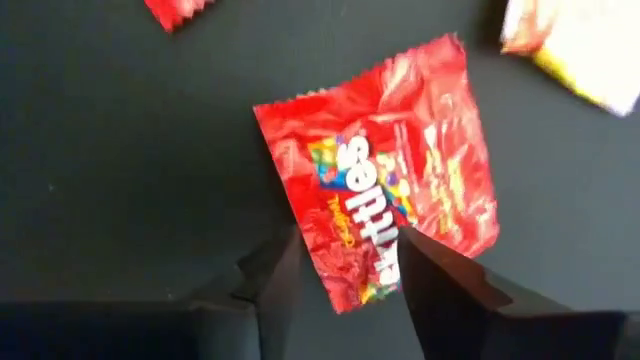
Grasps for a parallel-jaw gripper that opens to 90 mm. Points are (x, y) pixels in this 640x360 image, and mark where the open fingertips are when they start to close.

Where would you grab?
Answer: [[273, 223], [496, 136]]

